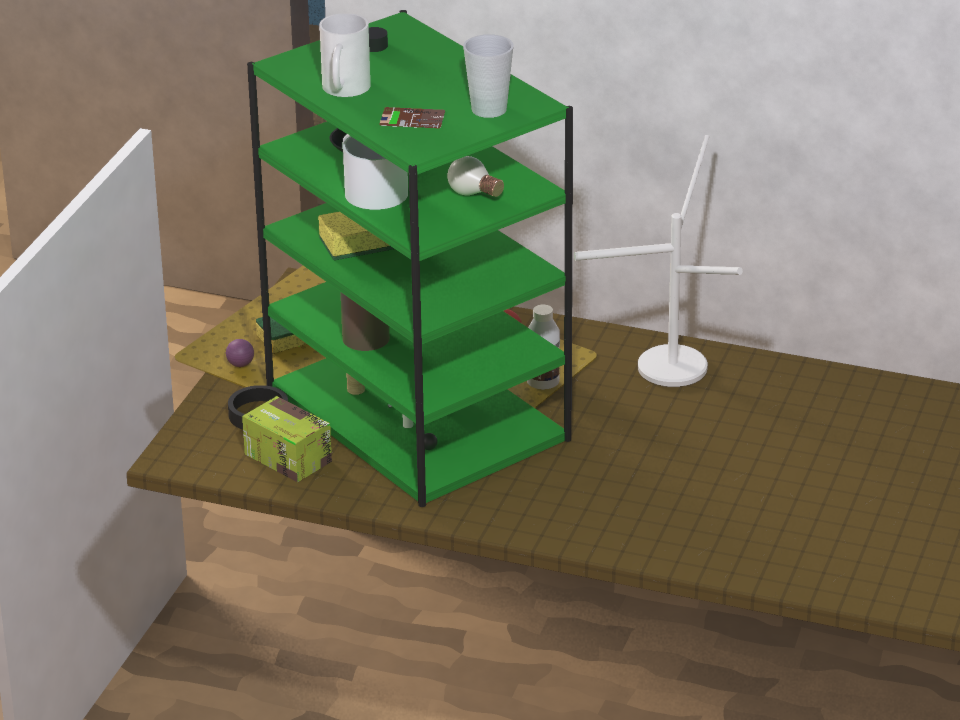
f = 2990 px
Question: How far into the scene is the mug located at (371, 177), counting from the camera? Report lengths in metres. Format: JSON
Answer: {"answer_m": 4.20}

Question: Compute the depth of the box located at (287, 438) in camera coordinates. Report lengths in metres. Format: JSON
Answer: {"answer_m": 4.39}

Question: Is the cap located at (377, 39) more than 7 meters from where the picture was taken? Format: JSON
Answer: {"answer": false}

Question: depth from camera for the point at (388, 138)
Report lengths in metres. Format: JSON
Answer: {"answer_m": 4.12}

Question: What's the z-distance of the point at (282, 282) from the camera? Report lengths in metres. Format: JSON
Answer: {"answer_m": 4.89}

